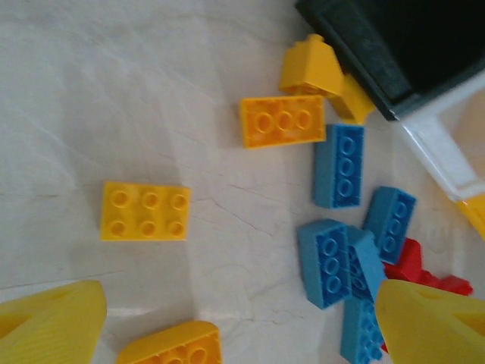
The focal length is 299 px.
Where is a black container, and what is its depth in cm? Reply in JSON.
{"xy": [402, 46], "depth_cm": 20.5}
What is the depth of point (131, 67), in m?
0.173
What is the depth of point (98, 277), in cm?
17.7
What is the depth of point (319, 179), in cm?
22.9
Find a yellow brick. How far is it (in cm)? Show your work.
Location: (145, 211)
Opposite edges: (102, 210), (188, 215)
Size in pixels = √((188 - 102)² + (215 - 210)²) = 86 px
True size ≈ 4.7 cm
Distance from the camera = focal length × true size / size in pixels = 299 × 4.7 / 86 = 16.3 cm
